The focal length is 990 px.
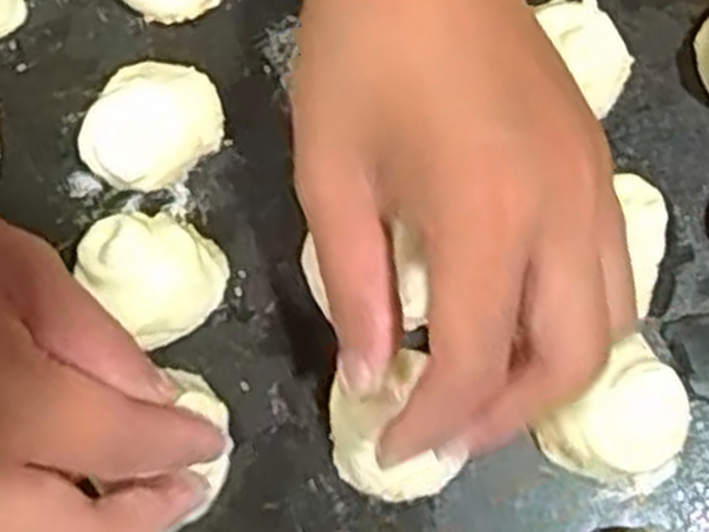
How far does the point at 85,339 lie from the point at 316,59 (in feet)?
0.331

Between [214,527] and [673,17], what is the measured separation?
235 mm

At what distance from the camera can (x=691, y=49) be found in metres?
0.342

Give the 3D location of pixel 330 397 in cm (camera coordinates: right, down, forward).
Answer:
(-0.7, 4.0, 32.0)

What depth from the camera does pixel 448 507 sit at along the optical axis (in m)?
0.324

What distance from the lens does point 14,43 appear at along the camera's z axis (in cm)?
36.0

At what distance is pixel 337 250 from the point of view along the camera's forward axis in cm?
26.4

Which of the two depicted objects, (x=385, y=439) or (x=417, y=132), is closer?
(x=417, y=132)

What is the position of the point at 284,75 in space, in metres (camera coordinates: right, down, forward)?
(-0.025, -0.069, 0.353)

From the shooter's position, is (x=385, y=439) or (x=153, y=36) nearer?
(x=385, y=439)

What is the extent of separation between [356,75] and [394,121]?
17 millimetres

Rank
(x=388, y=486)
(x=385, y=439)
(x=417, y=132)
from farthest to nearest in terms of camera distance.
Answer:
(x=388, y=486)
(x=385, y=439)
(x=417, y=132)

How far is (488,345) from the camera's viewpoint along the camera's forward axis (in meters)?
0.233

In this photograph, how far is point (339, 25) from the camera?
9.72 inches

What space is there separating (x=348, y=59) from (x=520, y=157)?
0.170 feet

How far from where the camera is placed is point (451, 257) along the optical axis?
0.231m

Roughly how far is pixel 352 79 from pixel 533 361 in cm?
8.4

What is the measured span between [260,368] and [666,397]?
0.422 ft

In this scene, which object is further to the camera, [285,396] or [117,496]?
[285,396]

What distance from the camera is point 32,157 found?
0.350 m

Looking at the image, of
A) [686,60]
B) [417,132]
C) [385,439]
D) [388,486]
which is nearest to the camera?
[417,132]

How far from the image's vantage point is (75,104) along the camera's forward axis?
357 millimetres

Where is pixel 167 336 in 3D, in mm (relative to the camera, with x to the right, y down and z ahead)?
(-59, 22, 324)
